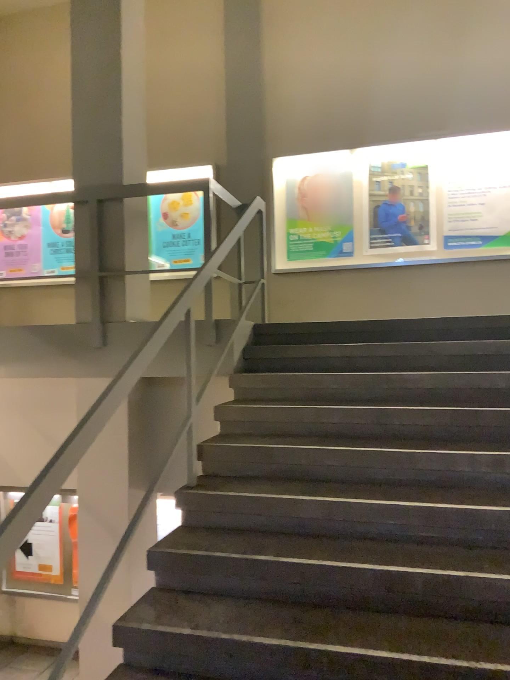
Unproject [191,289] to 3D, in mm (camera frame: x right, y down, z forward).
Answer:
(-309, -212, 2795)

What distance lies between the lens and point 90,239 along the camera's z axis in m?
3.74

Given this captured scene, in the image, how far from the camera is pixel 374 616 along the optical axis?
6.56ft

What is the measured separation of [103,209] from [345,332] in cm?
181

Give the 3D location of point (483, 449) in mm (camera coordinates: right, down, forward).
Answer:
(1056, 535, 2605)

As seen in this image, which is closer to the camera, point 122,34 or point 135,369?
point 135,369

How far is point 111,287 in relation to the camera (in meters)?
3.76

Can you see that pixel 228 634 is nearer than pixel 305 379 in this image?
Yes

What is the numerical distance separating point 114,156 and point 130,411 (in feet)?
5.67

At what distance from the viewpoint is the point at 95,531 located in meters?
3.67

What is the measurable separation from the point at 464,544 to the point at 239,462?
108 centimetres

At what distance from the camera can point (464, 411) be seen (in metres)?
2.89

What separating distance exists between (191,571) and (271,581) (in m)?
0.33

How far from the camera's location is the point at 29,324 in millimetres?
3887

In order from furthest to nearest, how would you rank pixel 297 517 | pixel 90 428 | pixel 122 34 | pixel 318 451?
pixel 122 34 > pixel 318 451 > pixel 297 517 > pixel 90 428

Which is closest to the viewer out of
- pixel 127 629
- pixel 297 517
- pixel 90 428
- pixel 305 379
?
pixel 90 428

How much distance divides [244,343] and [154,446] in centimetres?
95

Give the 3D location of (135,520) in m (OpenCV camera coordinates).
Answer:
(-0.80, 1.26, 3.80)

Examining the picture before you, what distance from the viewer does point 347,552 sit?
7.21ft

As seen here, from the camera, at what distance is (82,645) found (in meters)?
3.66

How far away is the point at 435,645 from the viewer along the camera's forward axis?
1.83m

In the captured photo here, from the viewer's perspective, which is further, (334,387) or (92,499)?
(92,499)

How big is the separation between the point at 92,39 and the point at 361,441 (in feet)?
10.3
